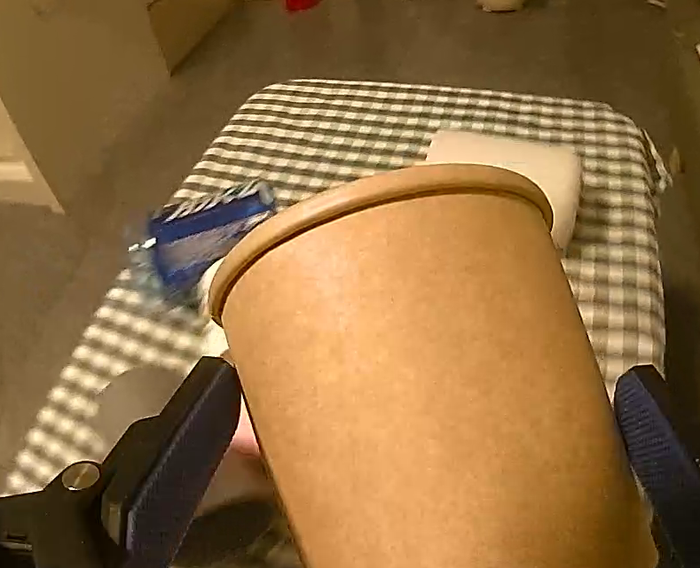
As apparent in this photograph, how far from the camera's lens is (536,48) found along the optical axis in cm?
142.3

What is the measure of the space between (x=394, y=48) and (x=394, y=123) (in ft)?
3.88

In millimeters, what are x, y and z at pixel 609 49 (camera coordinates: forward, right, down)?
(1373, 757, -687)

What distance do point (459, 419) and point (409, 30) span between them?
170.8 cm

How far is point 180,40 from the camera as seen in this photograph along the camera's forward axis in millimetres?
1662

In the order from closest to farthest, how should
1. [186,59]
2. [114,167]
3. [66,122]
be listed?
1. [66,122]
2. [114,167]
3. [186,59]

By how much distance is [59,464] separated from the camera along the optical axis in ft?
1.05

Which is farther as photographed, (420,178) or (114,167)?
(114,167)

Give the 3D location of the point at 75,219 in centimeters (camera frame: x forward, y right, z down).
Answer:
(126.3, -70.2, -14.3)

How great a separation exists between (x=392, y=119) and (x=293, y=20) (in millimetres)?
1488

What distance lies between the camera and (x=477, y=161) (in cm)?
33.3

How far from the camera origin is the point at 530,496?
0.246ft

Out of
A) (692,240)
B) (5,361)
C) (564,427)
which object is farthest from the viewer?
(5,361)

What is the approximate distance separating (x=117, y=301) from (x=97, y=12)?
122.0 cm

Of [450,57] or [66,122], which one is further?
[450,57]

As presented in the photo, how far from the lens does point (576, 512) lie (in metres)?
0.07

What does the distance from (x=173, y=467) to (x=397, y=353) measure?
1.63 inches

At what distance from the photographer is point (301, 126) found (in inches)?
19.55

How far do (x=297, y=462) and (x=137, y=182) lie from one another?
1.35 m

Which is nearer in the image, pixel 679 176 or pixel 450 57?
pixel 679 176

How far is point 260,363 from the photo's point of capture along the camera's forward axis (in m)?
0.10

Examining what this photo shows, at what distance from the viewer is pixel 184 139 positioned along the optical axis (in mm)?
1386

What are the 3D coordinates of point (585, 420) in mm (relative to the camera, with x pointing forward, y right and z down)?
(83, 38, 24)
